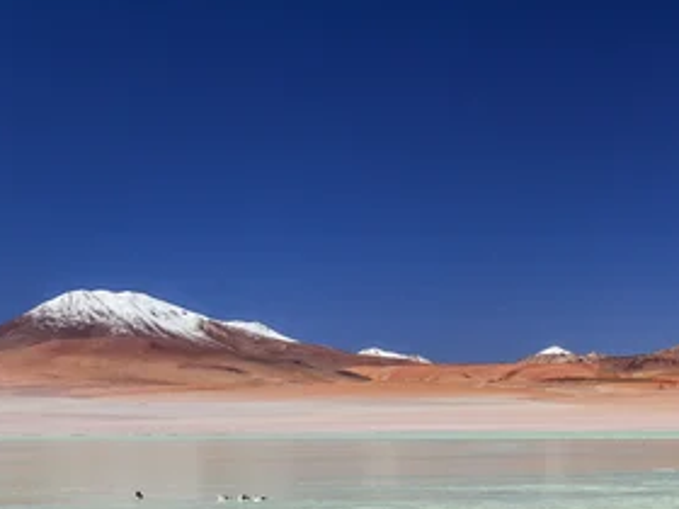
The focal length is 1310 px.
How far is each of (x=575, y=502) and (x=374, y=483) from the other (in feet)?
13.2

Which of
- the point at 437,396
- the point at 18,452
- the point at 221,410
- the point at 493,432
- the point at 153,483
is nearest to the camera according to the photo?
the point at 153,483

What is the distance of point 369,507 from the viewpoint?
49.1 feet

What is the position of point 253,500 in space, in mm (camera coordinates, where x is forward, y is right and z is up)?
(15852, -1049, -3010)

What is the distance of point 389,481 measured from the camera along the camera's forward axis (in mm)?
19476

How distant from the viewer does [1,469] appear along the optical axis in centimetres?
2244

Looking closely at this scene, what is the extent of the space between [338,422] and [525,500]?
32784 mm

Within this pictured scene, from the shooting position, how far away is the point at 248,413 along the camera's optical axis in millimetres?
59320

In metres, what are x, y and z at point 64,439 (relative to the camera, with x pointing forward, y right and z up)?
(36.68, -7.84, -5.29)

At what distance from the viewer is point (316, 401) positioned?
70441 mm

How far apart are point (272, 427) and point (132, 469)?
23.1 m

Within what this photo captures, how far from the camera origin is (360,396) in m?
73.9

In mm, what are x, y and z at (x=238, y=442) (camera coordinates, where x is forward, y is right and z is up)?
(34812, -2693, -5041)

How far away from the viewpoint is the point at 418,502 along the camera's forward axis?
1560cm

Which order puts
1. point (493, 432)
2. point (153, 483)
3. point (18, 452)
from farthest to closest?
point (493, 432), point (18, 452), point (153, 483)

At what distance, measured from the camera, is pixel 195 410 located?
197 feet

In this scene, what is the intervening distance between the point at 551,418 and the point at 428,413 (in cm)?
671

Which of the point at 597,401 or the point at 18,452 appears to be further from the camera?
the point at 597,401

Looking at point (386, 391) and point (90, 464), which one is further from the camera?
point (386, 391)

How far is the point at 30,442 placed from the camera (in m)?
35.0

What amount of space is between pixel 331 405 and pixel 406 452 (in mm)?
36807

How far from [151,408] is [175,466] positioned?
39.5 meters
